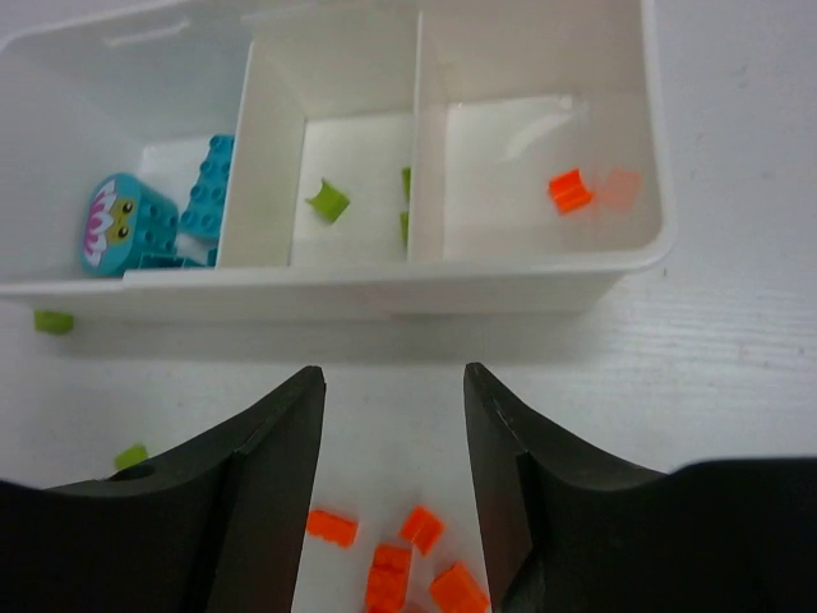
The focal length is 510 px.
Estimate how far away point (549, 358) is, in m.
0.240
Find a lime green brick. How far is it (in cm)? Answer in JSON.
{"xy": [49, 322], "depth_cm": 30.7}
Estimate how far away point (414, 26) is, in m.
0.234
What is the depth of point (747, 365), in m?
0.218
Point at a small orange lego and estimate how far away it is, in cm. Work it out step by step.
Location: (421, 529)
Endpoints: (408, 519), (436, 540)
Span in pixels = √((436 − 408)² + (540 − 519)²) = 35 px
Actual span ≈ 1.6 cm
Distance from the camera = focal length × actual span ÷ span in pixels = 510 × 1.6 ÷ 35 = 23.3 cm
